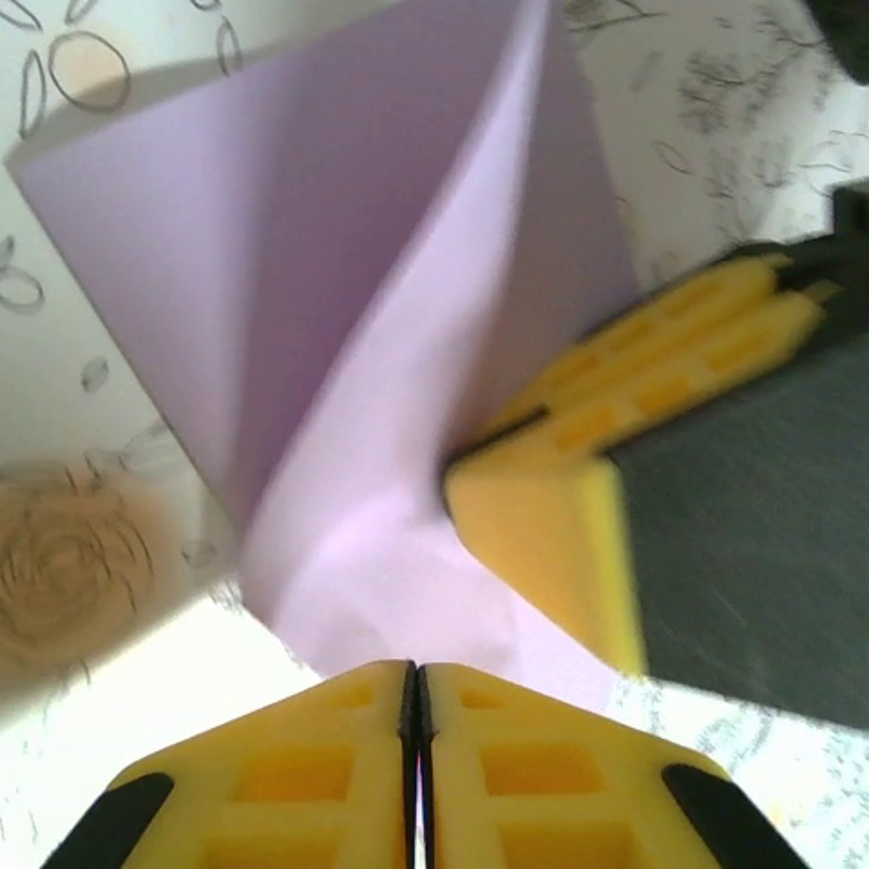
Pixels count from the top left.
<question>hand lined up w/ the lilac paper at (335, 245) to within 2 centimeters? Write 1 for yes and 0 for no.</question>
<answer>0</answer>
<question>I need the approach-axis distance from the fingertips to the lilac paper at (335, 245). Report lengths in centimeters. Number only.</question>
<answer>4.2</answer>
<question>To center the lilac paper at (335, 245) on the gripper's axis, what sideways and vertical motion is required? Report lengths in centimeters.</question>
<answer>1.3 to the left, 5.1 up</answer>
